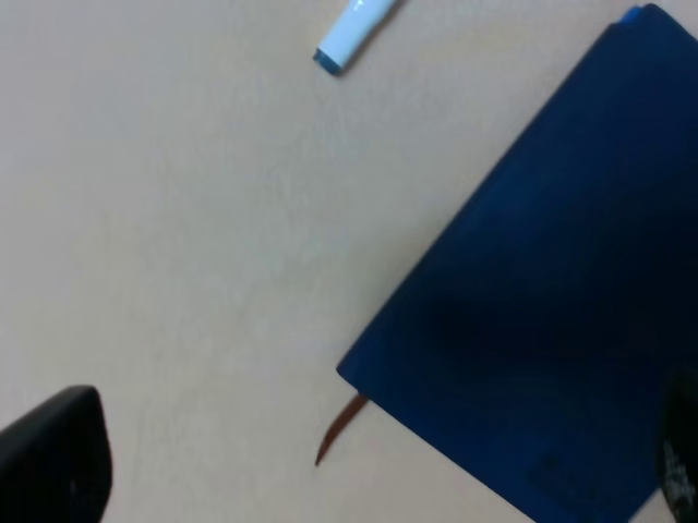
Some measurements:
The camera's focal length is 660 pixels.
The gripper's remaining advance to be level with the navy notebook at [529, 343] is 16.1 centimetres.
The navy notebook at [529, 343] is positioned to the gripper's right.
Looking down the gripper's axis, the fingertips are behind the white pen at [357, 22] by 18.9 centimetres.
